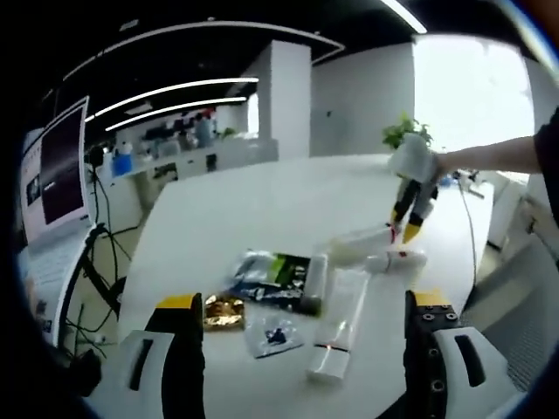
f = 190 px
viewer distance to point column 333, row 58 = 231.8 cm
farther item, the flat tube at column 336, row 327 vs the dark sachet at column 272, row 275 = the dark sachet
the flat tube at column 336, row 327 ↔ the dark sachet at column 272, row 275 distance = 14.3 cm
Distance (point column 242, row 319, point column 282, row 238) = 20.4 cm
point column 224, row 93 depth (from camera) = 373.4 cm
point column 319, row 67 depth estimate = 259.0 cm
